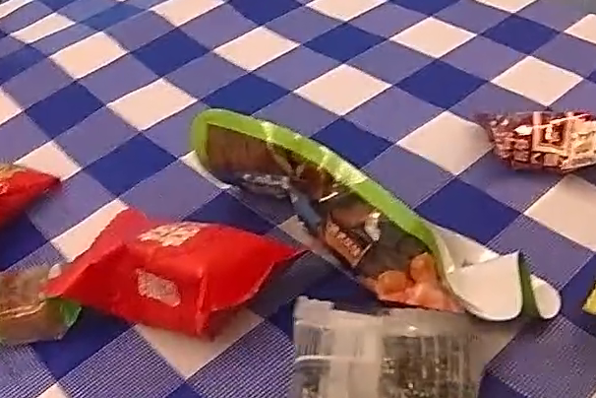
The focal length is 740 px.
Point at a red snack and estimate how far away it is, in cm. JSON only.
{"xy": [143, 273], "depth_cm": 18.4}
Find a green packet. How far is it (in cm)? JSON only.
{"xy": [405, 260], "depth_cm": 18.7}
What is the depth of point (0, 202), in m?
0.226
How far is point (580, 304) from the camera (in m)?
0.201
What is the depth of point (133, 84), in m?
0.293
